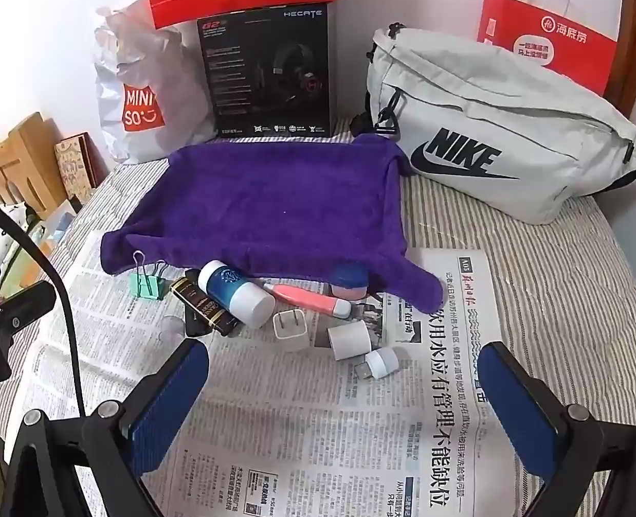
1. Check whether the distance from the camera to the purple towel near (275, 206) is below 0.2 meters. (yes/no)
no
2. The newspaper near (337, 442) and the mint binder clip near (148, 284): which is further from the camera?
mint binder clip
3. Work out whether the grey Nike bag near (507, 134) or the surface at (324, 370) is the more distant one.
grey Nike bag near (507, 134)
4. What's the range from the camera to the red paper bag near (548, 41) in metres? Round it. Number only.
0.29
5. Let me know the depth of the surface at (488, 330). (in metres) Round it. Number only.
0.26
